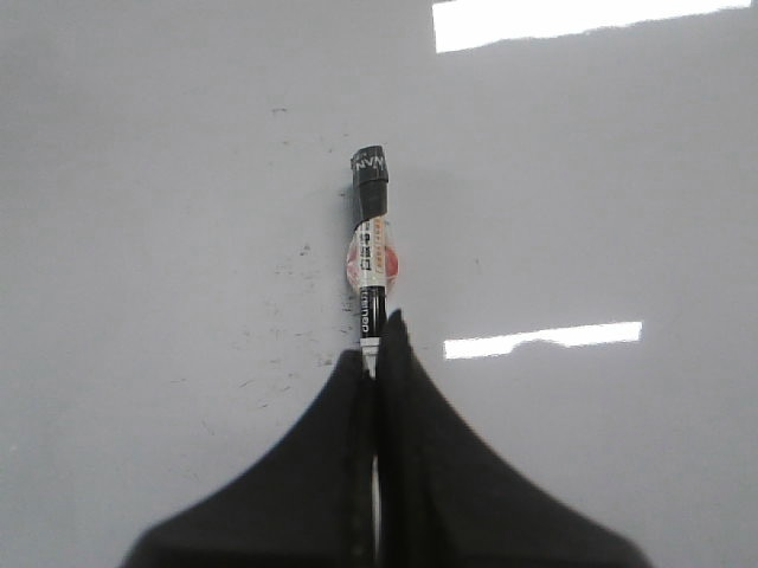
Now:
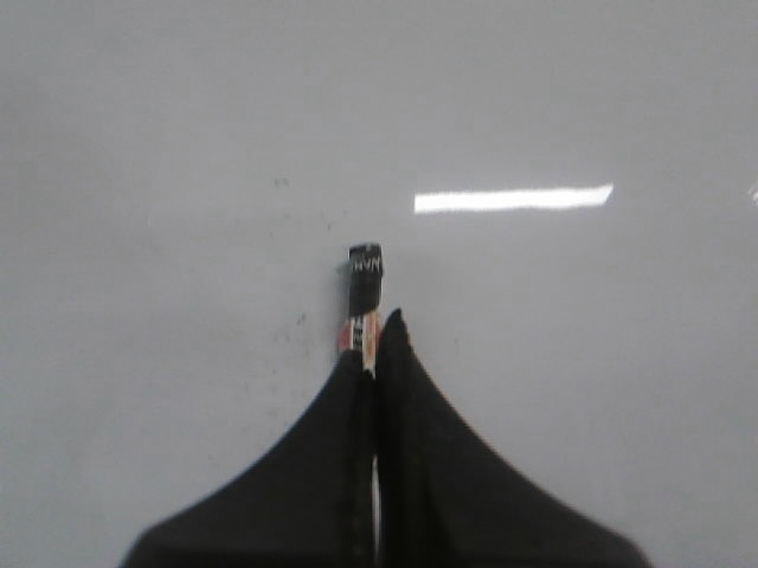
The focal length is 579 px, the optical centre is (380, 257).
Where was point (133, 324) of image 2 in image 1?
[120, 270]
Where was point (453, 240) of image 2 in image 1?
[463, 152]
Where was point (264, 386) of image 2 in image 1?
[265, 329]
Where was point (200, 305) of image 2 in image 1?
[194, 243]
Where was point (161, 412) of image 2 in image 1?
[147, 369]
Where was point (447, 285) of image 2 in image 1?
[463, 200]
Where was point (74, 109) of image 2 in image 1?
[75, 64]
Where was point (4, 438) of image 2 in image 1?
out of view
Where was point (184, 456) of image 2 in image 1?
[171, 422]
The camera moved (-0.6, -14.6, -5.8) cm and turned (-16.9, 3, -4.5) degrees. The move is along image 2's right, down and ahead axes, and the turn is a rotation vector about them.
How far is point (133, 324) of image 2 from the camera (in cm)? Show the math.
In image 1: (120, 270)
Lens distortion: small
With the camera's turn undone = (120, 270) rotated by (16.9, -3, 4.5) degrees = (77, 70)
Disparity in y = 70 - 324 = -254 px
Pixels from centre = 70 - 257 = -187 px
Depth = (focal length · move down - pixels from centre · move ahead) / disparity = (579 · (-14.6) - (-187) · (-5.8)) / (-254) = (-8453.4 - 1084.6) / (-254) = -9538 / (-254) = 37.6 cm
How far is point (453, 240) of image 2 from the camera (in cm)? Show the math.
In image 1: (463, 152)
Lens distortion: small
With the camera's turn undone = (463, 152) rotated by (16.9, -3, 4.5) degrees = (455, -32)
Disparity in y = -32 - 240 = -272 px
Pixels from centre = -32 - 257 = -289 px
Depth = (focal length · move down - pixels from centre · move ahead) / disparity = (579 · (-14.6) - (-289) · (-5.8)) / (-272) = (-8453.4 - 1676.2) / (-272) = -10129.6 / (-272) = 37.2 cm
